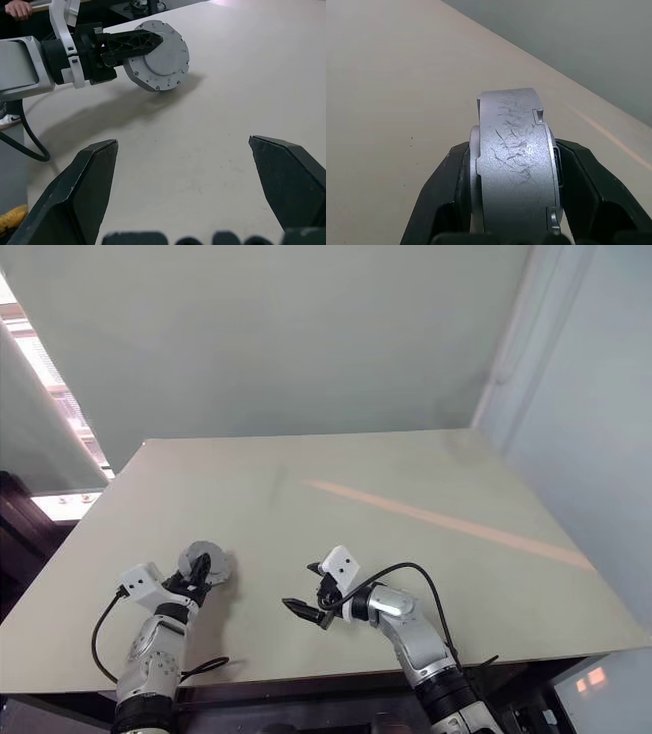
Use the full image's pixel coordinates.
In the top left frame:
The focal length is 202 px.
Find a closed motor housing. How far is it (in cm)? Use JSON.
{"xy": [158, 55], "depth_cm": 25.9}
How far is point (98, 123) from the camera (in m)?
0.26
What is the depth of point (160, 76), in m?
0.27
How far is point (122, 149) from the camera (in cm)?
22.4
